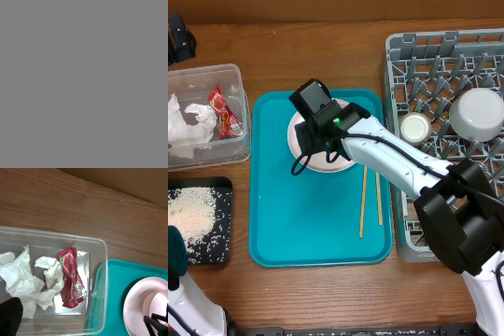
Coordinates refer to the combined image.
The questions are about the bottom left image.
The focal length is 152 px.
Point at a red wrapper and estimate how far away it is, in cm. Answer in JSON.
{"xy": [70, 277], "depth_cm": 35.1}
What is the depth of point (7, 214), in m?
0.37
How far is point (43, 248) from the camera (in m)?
0.37
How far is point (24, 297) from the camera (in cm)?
31.8
